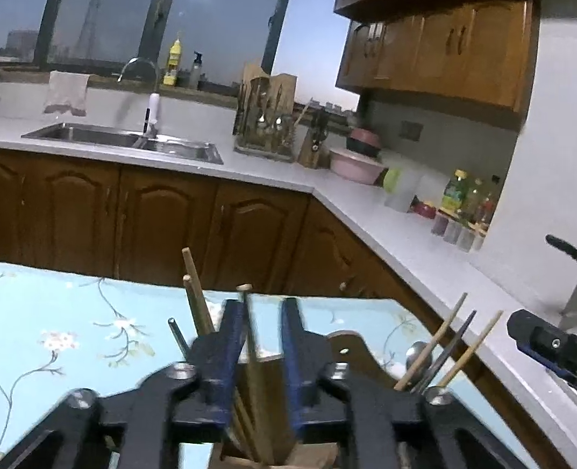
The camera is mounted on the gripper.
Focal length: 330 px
**Question:** is the spot at pixel column 187, row 306 further away than 70 centimeters from cam
Return a boolean.
**Answer:** false

**Question:** Figure out whether the floral cloth at column 20, row 355 or the spot at pixel column 52, row 265 is nearer the camera.
**Answer:** the floral cloth at column 20, row 355

**Question:** What depth would a depth sensor at the camera report for the spot at pixel column 492, row 402? Measure in cm.
**Answer:** 43.5 centimeters

**Question:** Can you measure the spot at pixel column 152, row 162 to the floral cloth at column 20, row 355? Measure in cm.
**Answer:** 88.1 centimeters

**Question:** Estimate the real-world distance between the spot at pixel column 462, row 205 and the spot at pixel column 52, row 265. Measure in cm.
**Answer:** 161.2 centimeters

**Question:** What's the distance from my viewpoint to the spot at pixel column 311, row 129? Measure in cm.
**Answer:** 156.2 centimeters

